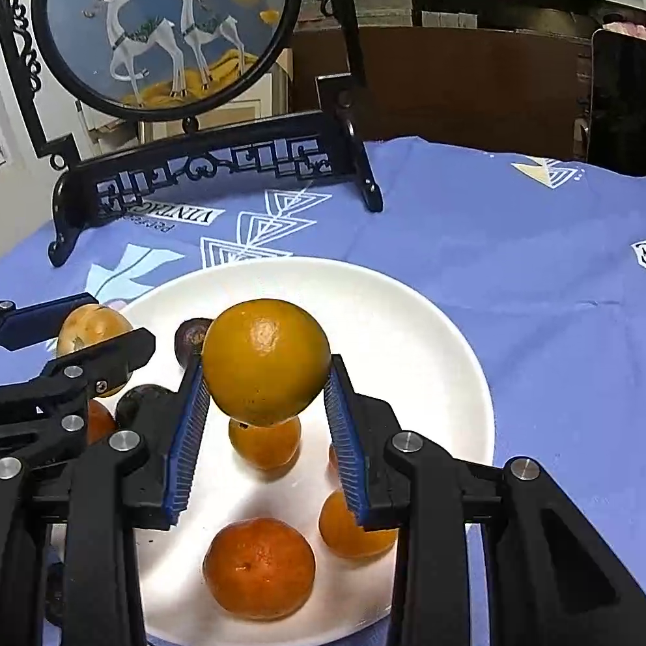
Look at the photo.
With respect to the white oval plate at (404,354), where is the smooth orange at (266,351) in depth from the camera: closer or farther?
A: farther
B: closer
B: closer

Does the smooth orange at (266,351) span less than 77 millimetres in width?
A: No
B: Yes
B: Yes

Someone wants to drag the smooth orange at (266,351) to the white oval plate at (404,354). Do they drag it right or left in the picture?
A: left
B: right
B: right

